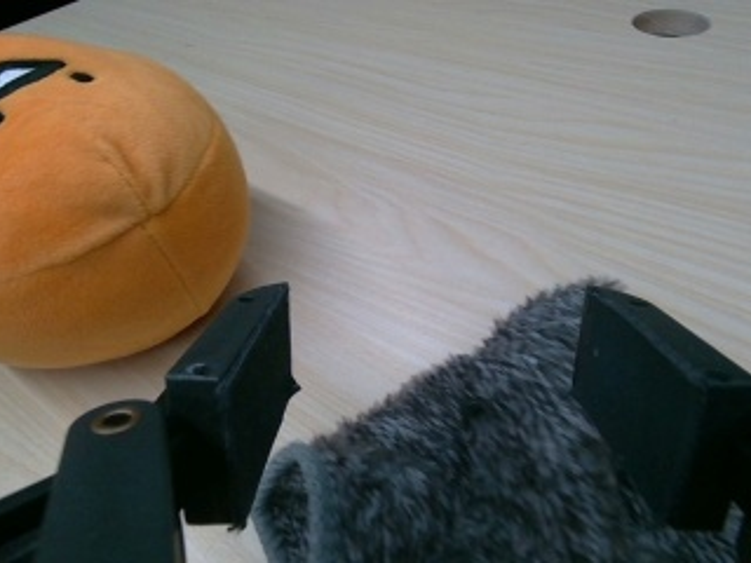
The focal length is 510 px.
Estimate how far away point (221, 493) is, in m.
0.069
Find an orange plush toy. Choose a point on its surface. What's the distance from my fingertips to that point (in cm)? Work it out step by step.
Where the fingertips would meet: at (424, 311), depth ≈ 11.2 cm
Orange plush toy: at (69, 207), depth ≈ 14.2 cm
Forward = object depth - fingertip depth = 14.2 - 11.2 = 3.0 cm
Right of the fingertips ≈ -9.7 cm
Down from the fingertips ≈ -2.7 cm
Straight-line distance = sqrt(forward^2 + right^2 + down^2) = sqrt(3.0^2 + (-9.7)^2 + (-2.7)^2) = 10.5 cm
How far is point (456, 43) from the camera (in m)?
0.366
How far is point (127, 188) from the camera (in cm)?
14.7
